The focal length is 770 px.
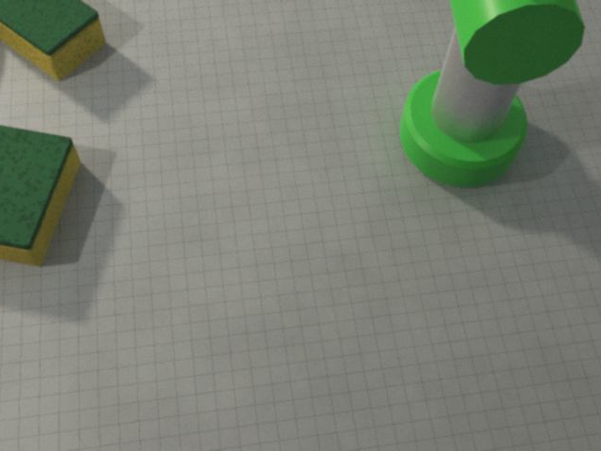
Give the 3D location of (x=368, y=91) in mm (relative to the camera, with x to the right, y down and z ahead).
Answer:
(58, -114, 651)

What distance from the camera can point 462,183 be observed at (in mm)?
600

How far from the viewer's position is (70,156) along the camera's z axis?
1.911 ft

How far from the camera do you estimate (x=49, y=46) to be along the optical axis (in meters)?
0.613

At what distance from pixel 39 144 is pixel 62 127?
5.2 centimetres

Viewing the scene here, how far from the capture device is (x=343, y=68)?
662 millimetres

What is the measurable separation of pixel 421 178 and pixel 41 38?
323 millimetres

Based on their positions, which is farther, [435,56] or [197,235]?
[435,56]

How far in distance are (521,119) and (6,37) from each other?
429mm

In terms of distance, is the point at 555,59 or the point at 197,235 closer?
the point at 555,59

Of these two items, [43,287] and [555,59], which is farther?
[43,287]

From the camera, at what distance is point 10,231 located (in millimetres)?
540

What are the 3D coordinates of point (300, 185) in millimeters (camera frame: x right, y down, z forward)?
(0, -32, 605)

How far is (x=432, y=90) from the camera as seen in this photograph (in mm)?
610

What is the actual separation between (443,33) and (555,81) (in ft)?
0.351

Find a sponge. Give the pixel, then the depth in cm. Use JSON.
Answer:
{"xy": [46, 31], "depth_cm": 62.1}

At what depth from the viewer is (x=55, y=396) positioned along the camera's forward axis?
520 millimetres

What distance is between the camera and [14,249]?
0.543 meters
